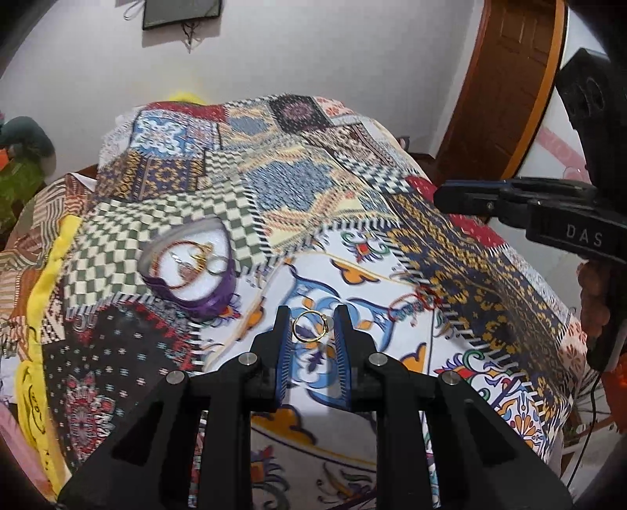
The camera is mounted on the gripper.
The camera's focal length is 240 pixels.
[request] Tell me the distance between the camera and the surface at (180, 188).
[reply] 341 mm
[request] Does the surface at (184, 135) lie beyond 200 mm of the camera?
[reply] Yes
[request] Given the surface at (220, 99) and the surface at (171, 297), return the one closer to the camera.
[reply] The surface at (171, 297)
[request] Is the surface at (192, 67) farther from the camera than the surface at (215, 136)?
[reply] Yes
[request] Give the depth of the surface at (497, 206) relative to the camera.
[reply] 100 mm
